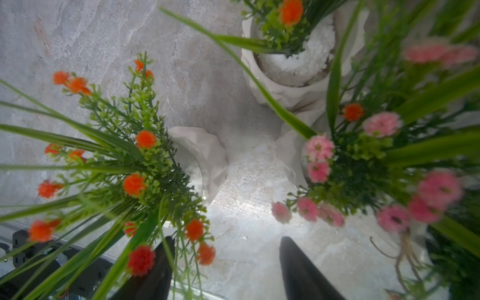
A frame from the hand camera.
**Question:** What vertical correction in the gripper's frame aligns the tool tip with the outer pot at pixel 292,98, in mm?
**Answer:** Up 63 mm.

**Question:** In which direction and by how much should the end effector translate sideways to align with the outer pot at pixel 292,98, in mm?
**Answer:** Right 48 mm.

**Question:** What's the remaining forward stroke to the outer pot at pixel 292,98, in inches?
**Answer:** 2.9 in.

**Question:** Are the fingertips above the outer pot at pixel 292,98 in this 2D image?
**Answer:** No.

